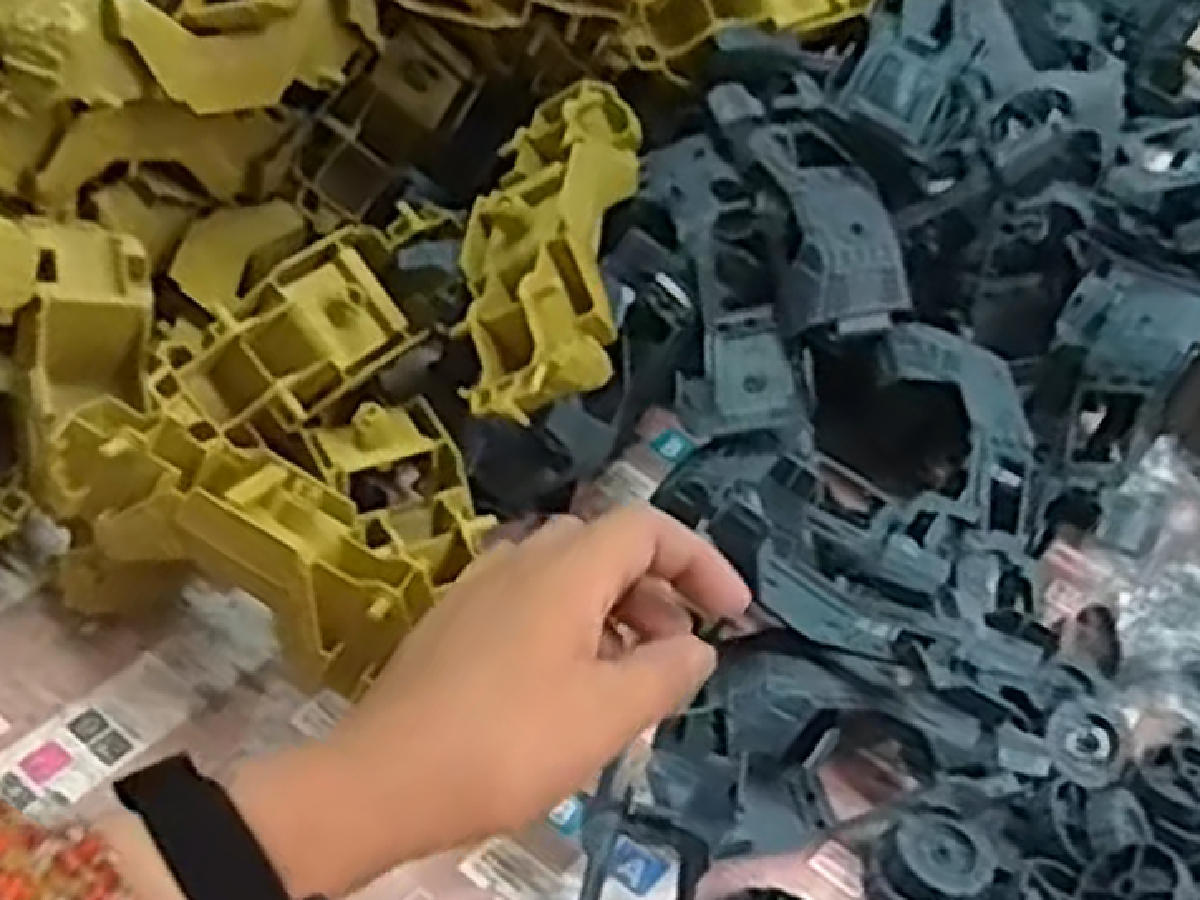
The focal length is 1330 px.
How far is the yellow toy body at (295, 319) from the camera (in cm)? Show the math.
Opposite edges: (162, 414), (382, 282)
Actual size: about 10.7 cm
Apparent size = sqrt((382 - 162)^2 + (414 - 282)^2) = 257 px
Distance from the camera = focal length * actual size / apparent size = 1330 * 10.7 / 257 = 55.4 cm
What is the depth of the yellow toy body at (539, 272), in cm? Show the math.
Opposite edges: (571, 84), (525, 423)
Actual size: about 14.7 cm
Apparent size = sqrt((571 - 525)^2 + (423 - 84)^2) = 342 px
Distance from the camera = focal length * actual size / apparent size = 1330 * 14.7 / 342 = 57.2 cm
